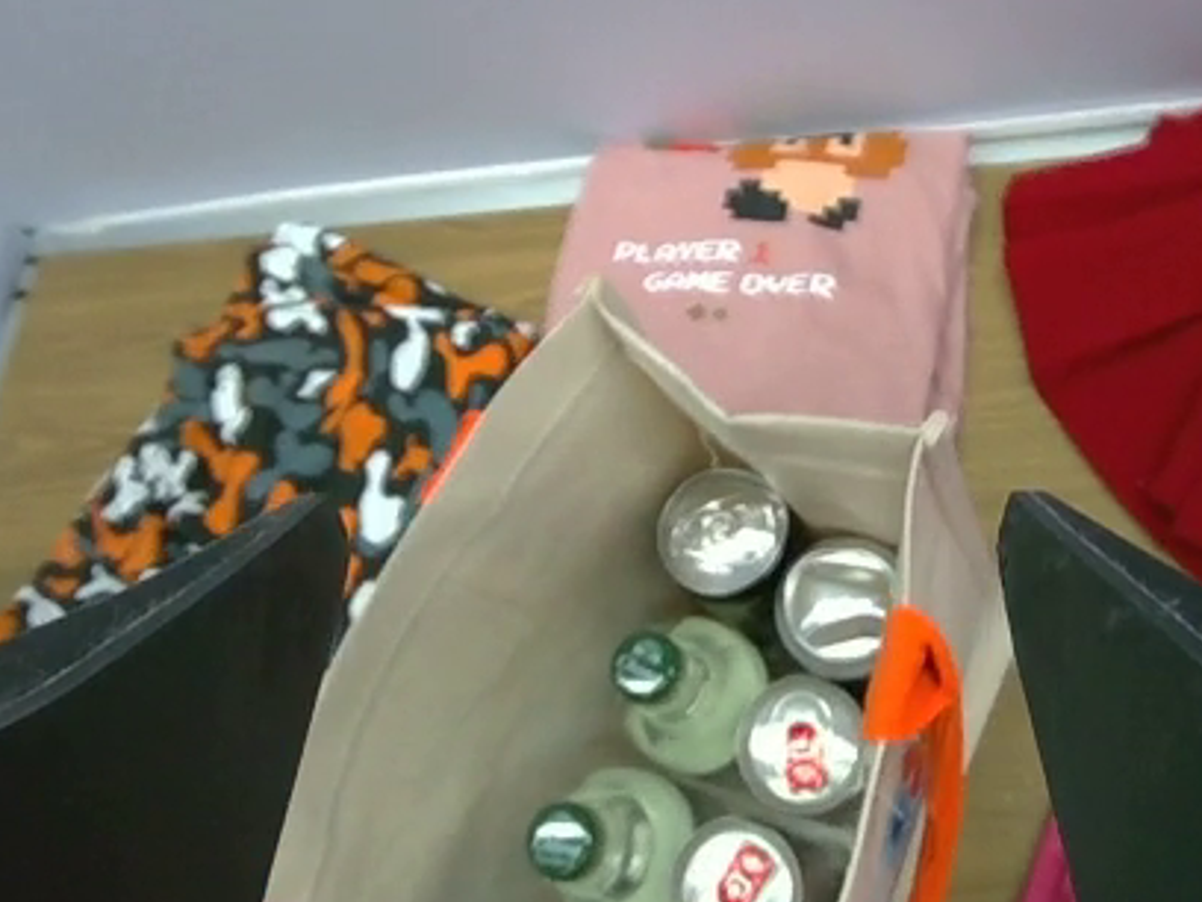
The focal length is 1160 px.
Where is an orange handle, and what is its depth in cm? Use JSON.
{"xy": [917, 688], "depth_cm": 33.2}
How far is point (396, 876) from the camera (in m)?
0.42
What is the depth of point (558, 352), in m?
0.41
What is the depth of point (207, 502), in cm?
70.3
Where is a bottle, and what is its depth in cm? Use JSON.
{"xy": [608, 841], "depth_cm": 43.2}
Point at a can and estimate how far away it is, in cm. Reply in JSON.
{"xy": [740, 871], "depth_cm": 43.5}
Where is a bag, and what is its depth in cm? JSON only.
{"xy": [464, 714], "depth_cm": 44.4}
